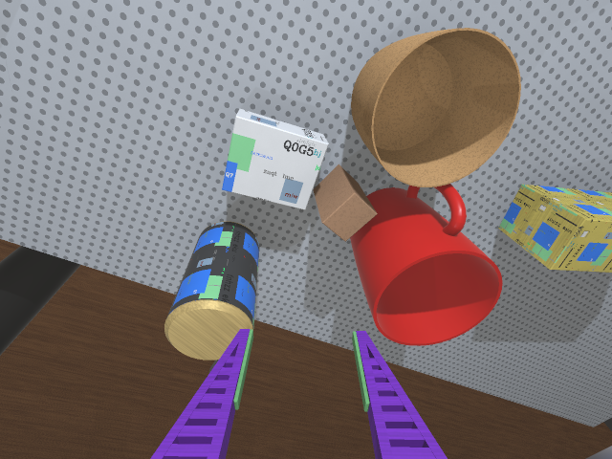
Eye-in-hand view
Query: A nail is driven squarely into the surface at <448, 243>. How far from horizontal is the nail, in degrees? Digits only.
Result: 1
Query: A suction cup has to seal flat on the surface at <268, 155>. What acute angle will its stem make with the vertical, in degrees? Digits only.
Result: 0
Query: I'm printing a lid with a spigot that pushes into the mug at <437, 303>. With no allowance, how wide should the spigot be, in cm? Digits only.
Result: 9.4
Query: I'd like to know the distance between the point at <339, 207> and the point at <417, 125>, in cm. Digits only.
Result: 11.4
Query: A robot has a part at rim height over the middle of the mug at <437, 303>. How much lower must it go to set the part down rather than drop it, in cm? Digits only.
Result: 12.2
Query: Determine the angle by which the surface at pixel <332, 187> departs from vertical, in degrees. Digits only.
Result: 0
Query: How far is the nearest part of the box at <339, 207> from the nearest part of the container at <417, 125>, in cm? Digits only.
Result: 2.9
